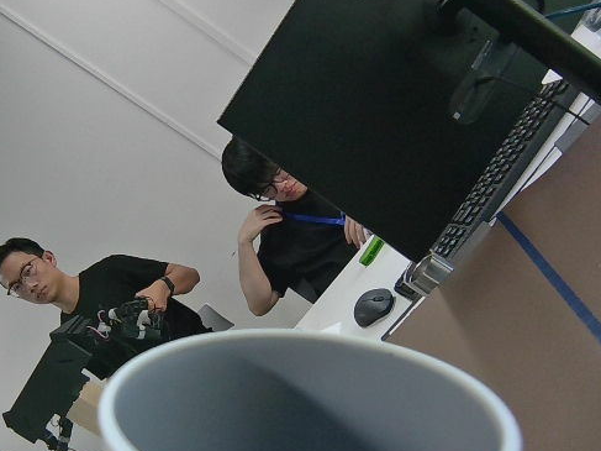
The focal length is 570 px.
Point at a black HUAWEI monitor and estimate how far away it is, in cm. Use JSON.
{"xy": [357, 88], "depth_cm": 69.4}
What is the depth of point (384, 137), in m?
0.71
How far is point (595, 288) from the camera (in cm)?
47.6
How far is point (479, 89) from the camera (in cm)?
71.5
